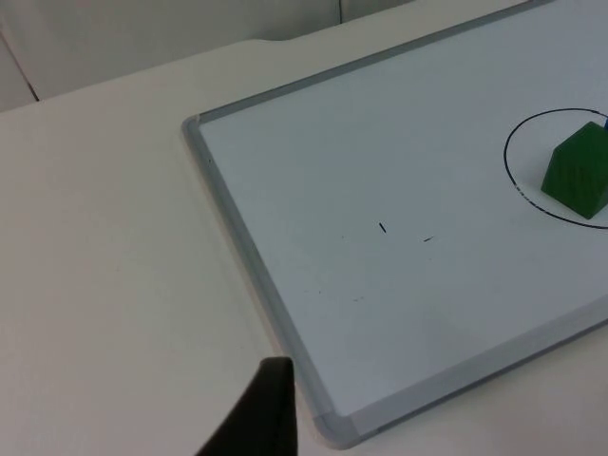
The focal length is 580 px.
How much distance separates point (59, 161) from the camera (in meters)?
0.609

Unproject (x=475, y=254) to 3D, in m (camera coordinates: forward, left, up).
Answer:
(0.478, -0.137, -0.013)

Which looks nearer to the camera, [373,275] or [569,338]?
[569,338]

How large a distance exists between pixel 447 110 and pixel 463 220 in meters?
0.151

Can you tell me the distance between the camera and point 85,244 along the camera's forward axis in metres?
0.529

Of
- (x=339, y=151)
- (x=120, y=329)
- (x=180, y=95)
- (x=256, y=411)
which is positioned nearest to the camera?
(x=256, y=411)

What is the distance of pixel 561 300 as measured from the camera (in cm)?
44.3

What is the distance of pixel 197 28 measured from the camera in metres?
0.707

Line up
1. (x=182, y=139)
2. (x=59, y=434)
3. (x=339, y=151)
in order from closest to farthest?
(x=59, y=434), (x=339, y=151), (x=182, y=139)

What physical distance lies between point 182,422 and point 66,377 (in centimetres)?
10.1

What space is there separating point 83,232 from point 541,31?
21.47 inches

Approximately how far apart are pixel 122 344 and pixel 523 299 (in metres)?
0.311

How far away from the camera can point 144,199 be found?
1.836 ft

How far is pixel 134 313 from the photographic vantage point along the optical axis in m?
0.474

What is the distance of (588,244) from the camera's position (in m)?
0.474

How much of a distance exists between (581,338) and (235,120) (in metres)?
0.395

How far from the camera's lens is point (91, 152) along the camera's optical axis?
0.613 meters

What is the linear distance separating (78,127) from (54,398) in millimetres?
326

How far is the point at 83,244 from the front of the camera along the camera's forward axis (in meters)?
0.529

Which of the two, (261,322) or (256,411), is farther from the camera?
(261,322)

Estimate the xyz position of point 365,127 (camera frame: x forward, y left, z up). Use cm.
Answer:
(59.5, -5.9, 11.3)

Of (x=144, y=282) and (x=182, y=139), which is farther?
(x=182, y=139)

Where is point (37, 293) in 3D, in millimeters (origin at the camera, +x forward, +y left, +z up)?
(498, 229, -46)
